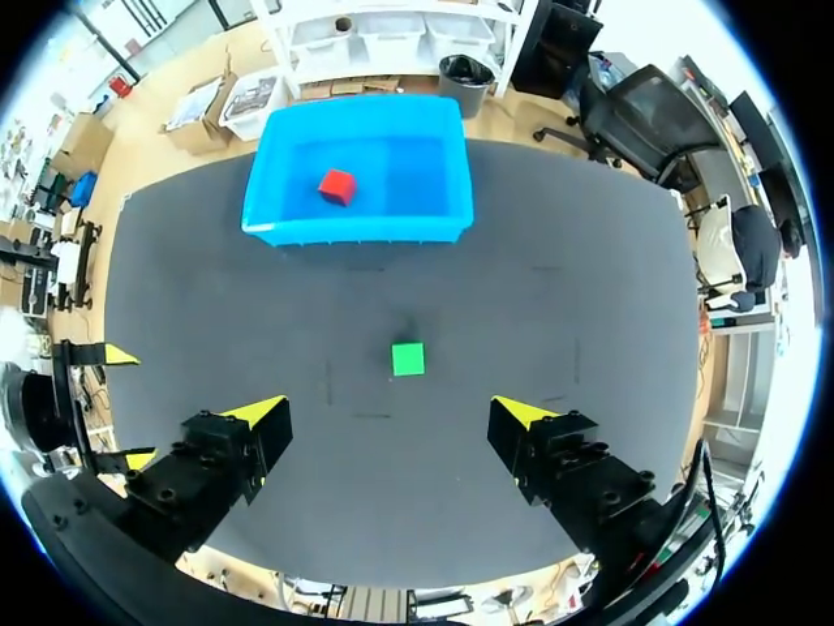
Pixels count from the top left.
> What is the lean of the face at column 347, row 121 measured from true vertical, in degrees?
4°
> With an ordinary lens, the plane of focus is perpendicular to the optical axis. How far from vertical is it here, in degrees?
85°
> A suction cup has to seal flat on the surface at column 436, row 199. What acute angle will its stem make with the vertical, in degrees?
3°
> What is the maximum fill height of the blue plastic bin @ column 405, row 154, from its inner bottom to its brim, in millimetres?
70 mm
